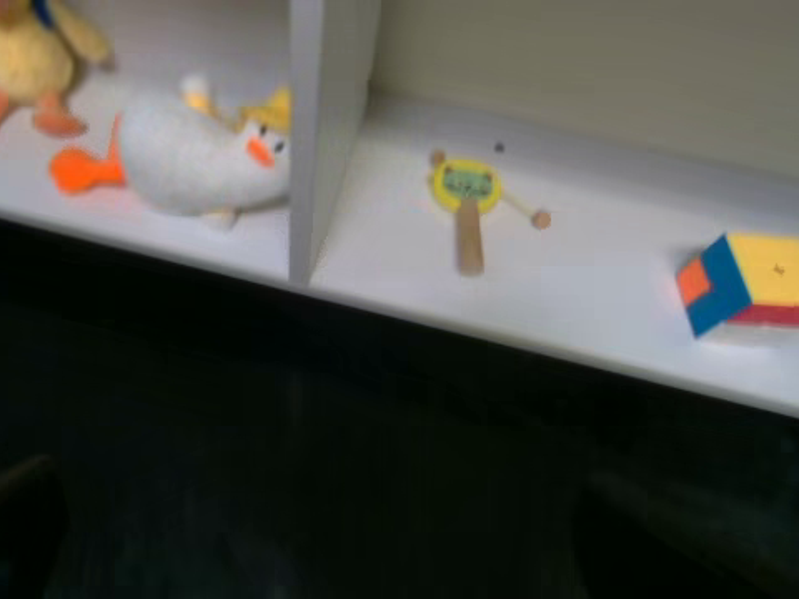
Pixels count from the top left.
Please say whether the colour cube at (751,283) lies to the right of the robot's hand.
Yes

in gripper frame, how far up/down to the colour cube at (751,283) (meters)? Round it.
0.06 meters down

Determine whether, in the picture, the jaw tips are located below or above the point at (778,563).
Above

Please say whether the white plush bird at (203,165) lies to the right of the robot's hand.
No

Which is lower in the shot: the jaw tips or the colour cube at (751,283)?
The jaw tips

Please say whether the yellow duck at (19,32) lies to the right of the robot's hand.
No

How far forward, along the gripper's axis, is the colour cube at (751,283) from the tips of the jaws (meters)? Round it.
0.21 meters

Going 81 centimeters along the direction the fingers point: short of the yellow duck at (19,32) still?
No

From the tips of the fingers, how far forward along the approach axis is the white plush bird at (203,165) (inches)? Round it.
10 inches

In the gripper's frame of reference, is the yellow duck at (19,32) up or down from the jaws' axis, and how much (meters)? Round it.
0.06 meters up

